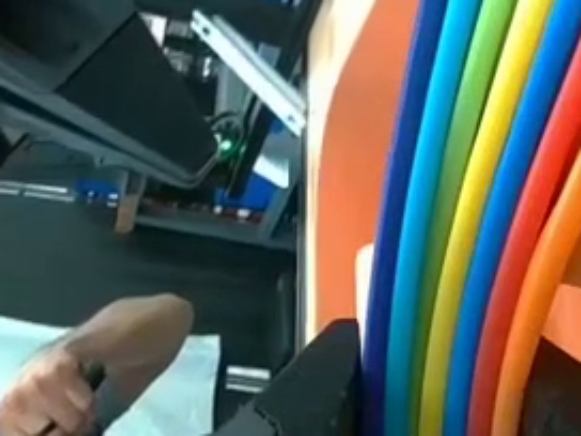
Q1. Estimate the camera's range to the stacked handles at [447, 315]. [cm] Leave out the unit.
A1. 7.6

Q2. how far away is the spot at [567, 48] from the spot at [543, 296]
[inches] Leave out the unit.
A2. 1.0

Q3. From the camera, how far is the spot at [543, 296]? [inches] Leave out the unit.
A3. 2.8

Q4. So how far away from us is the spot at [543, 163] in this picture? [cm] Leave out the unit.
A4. 6.7

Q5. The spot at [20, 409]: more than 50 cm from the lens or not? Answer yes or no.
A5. yes

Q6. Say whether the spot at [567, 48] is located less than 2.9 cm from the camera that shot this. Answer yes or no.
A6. no

